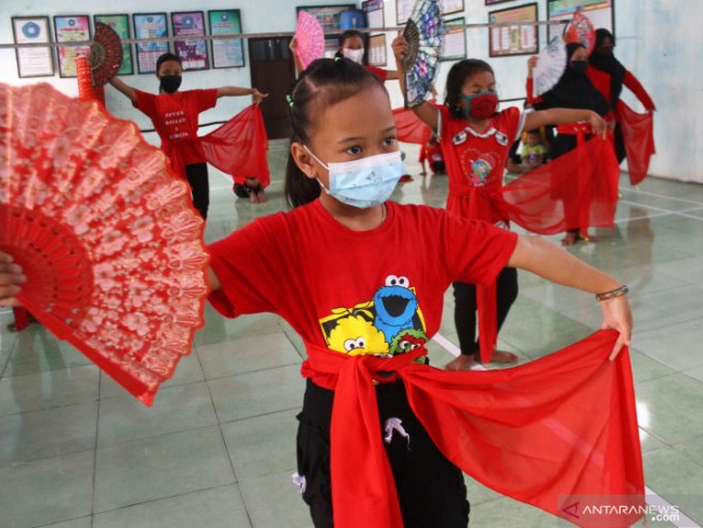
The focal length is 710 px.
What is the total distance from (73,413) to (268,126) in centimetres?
1101

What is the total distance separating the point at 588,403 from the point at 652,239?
13.9 ft

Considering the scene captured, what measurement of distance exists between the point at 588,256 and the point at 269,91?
1085 centimetres

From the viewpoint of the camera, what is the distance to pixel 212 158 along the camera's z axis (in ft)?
20.3

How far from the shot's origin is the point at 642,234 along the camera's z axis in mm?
5571

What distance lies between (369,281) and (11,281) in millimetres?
626

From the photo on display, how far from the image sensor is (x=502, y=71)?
10.2 meters

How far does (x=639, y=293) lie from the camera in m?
4.22

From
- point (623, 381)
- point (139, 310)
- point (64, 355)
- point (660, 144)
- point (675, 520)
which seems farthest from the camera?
point (660, 144)

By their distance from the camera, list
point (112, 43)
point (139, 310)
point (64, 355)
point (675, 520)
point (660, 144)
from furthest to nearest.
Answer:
point (660, 144), point (112, 43), point (64, 355), point (675, 520), point (139, 310)

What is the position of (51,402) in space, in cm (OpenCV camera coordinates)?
(-138, 64, 324)

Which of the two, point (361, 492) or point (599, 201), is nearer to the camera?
point (361, 492)

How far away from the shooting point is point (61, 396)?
3.31 m

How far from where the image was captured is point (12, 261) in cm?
103

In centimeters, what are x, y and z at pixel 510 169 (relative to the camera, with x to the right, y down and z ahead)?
(199, -118, 884)

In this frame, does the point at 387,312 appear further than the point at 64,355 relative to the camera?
No

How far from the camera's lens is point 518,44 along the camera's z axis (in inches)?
380

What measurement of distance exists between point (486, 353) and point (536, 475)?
1577 millimetres

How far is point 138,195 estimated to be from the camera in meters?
1.06

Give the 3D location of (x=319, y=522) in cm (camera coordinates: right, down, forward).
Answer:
(-7, 54, 148)

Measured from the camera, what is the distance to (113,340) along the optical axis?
111cm

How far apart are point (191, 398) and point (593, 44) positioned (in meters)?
4.75

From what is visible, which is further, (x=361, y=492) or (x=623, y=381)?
(x=623, y=381)
